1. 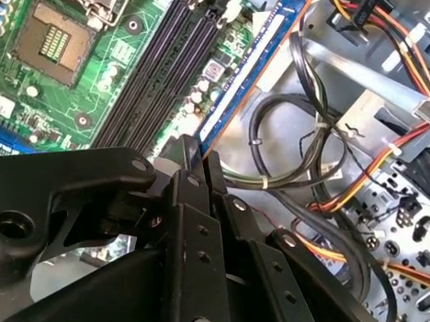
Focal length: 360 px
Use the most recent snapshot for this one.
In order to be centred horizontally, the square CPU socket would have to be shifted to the right.
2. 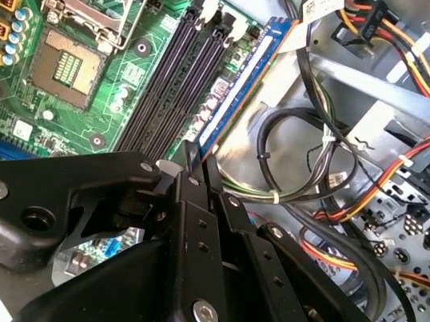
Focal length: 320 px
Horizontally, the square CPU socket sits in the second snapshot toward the left.
